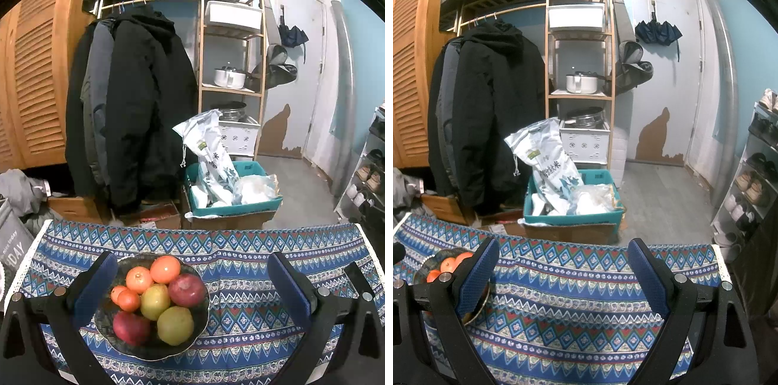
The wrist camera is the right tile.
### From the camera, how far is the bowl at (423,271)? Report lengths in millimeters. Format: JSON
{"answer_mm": 315}

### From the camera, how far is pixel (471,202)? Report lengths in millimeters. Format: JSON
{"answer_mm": 640}

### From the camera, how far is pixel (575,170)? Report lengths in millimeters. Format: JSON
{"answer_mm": 761}

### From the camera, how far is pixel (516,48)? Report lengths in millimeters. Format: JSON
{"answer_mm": 560}

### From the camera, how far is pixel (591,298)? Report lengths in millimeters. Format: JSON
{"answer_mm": 374}

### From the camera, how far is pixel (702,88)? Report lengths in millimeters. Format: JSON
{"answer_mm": 1248}

